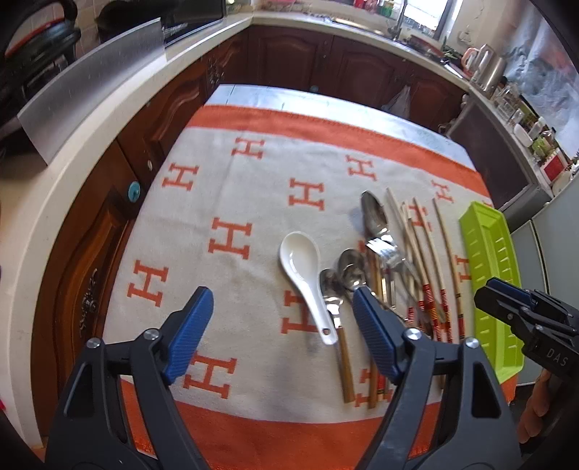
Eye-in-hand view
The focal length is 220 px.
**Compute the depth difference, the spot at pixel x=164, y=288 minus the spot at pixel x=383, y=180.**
roughly -110mm

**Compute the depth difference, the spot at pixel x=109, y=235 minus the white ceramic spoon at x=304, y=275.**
roughly 57mm

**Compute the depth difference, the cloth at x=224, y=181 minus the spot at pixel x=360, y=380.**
roughly 98mm

